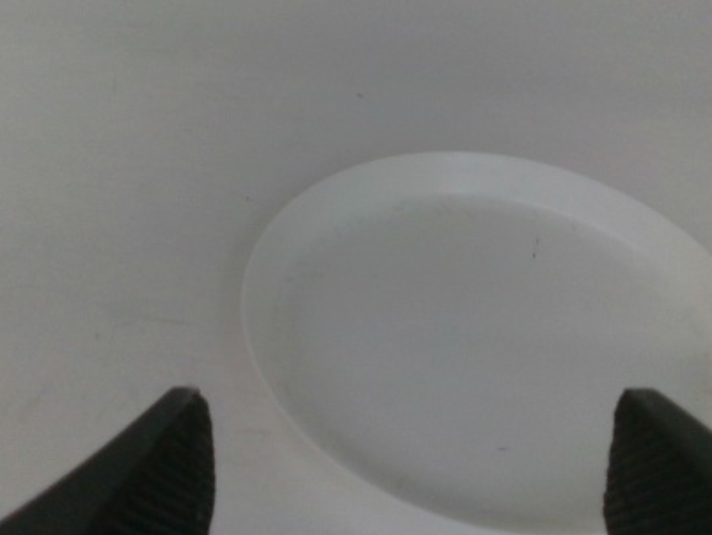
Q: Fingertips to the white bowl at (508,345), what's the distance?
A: 18.5 cm.
